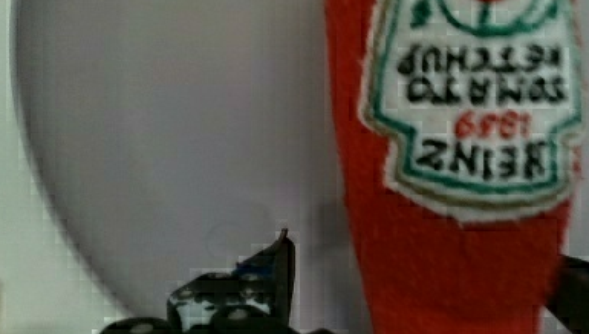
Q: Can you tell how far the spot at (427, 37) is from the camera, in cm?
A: 11.5 cm
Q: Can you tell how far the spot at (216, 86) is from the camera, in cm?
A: 17.8 cm
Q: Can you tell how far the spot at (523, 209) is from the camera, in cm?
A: 12.1 cm
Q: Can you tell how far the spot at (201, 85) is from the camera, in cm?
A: 17.8 cm
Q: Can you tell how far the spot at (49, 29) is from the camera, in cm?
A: 17.7 cm
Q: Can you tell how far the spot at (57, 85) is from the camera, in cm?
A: 18.0 cm
